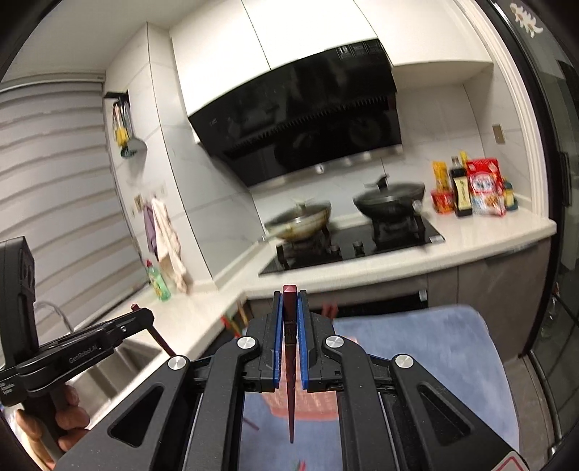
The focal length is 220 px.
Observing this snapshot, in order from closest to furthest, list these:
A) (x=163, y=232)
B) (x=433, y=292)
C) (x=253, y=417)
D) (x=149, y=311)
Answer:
1. (x=149, y=311)
2. (x=253, y=417)
3. (x=433, y=292)
4. (x=163, y=232)

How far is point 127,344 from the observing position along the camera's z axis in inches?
25.73

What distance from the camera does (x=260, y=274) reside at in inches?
37.21

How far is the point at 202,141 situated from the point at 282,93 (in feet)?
1.456

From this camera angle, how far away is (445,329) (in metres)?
0.403

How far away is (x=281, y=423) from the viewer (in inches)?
12.85

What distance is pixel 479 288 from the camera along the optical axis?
58.4cm

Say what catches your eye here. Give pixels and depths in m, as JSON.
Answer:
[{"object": "steel sink", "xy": [119, 362], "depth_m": 0.608}]

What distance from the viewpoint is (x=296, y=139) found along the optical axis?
1006 mm

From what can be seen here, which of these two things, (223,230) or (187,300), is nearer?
(187,300)

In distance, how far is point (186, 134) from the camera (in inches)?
34.53

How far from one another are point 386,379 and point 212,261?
948 millimetres

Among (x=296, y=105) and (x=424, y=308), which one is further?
(x=296, y=105)

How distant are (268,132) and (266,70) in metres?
0.294

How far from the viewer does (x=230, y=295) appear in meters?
0.836

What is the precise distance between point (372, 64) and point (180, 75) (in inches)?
36.09

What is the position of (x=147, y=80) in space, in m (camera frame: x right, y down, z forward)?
(-0.667, -0.757, 0.665)

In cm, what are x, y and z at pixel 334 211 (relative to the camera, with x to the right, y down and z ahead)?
(24.5, -18.1, 124.3)
